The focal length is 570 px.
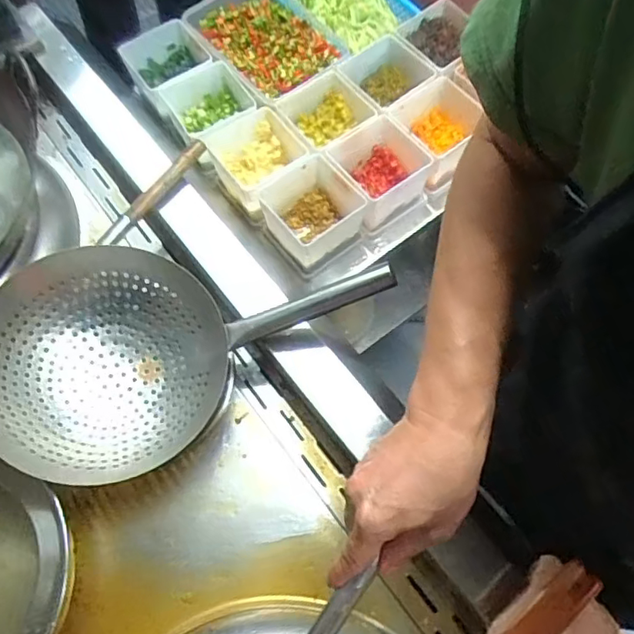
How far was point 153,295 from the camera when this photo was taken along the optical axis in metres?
0.758

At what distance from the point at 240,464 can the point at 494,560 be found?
0.354m

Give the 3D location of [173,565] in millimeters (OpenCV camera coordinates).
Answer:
(-168, 291, 670)

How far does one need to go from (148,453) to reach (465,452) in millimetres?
414

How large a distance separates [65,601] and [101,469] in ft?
0.511

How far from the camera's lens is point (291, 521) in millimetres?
688

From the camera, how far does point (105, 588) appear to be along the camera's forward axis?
2.167 ft

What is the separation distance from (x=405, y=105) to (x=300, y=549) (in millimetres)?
625

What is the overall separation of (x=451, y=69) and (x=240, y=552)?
72.6cm

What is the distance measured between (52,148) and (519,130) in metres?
0.756

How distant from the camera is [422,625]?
64.0 centimetres

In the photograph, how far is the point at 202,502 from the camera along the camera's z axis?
0.693 m

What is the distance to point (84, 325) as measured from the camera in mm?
745

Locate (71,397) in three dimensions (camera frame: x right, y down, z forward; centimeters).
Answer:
(-31.1, 10.2, 72.2)

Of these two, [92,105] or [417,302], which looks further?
[417,302]

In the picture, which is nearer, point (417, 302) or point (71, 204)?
point (71, 204)

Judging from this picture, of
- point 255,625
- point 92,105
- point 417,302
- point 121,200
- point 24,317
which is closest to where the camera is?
point 255,625

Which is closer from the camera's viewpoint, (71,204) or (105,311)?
(105,311)

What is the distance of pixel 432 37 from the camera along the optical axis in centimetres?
89.0

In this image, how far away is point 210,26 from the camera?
931 millimetres

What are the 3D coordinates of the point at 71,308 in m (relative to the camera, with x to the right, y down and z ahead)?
(-0.317, -0.010, 0.737)

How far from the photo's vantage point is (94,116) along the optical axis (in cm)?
101.1

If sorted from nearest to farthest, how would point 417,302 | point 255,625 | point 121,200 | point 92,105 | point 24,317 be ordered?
point 255,625, point 24,317, point 121,200, point 92,105, point 417,302
